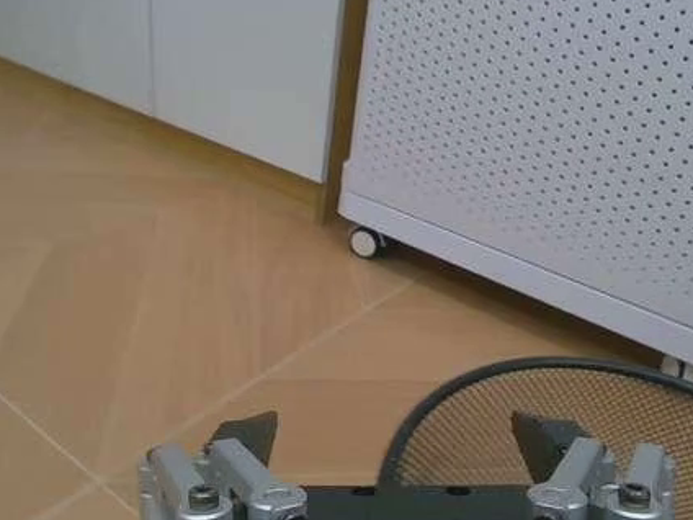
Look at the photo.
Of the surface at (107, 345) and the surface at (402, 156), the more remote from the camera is the surface at (402, 156).
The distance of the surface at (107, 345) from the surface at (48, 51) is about eighty-seven centimetres.
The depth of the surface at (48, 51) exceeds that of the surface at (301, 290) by forty-six centimetres.
